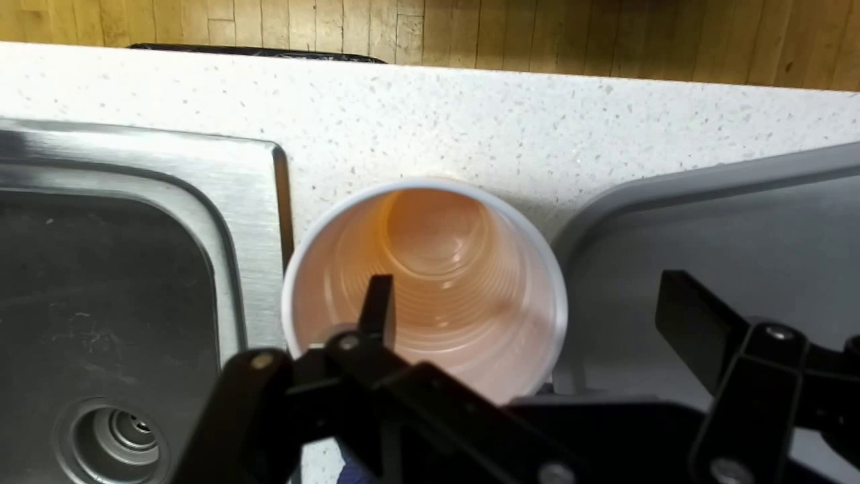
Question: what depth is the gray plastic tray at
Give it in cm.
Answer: 26.5 centimeters

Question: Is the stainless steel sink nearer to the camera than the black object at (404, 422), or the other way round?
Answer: The black object

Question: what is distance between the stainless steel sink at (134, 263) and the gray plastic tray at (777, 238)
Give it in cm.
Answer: 47.3 centimeters

